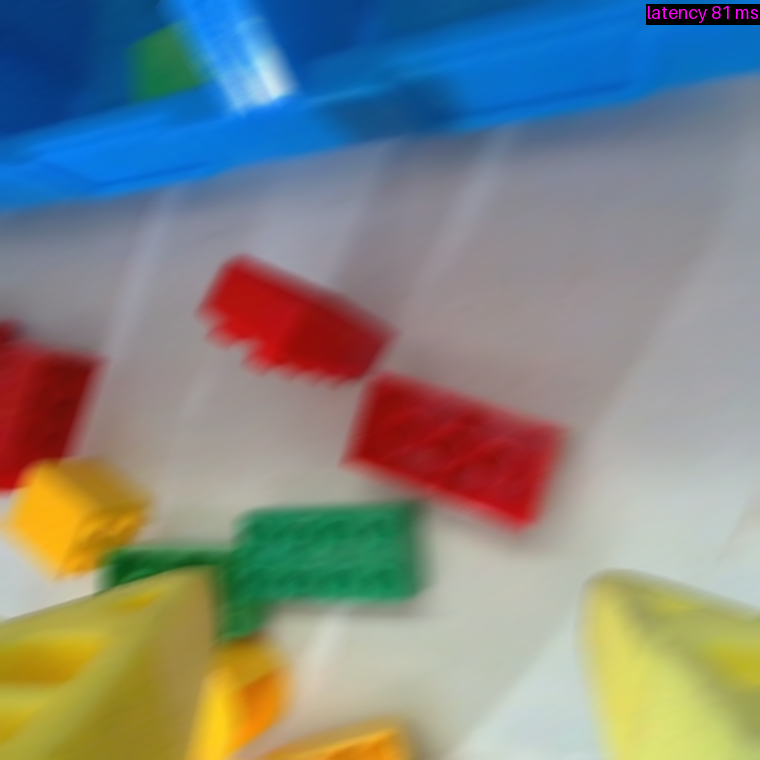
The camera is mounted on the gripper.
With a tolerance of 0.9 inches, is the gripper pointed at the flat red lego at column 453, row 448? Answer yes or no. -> no
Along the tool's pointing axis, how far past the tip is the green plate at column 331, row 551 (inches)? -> around 3.7 inches
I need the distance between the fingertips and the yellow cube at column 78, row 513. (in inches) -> around 7.6 inches
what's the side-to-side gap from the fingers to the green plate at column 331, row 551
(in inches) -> left: 0.9 inches
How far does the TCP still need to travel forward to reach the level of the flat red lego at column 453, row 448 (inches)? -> around 3.9 inches
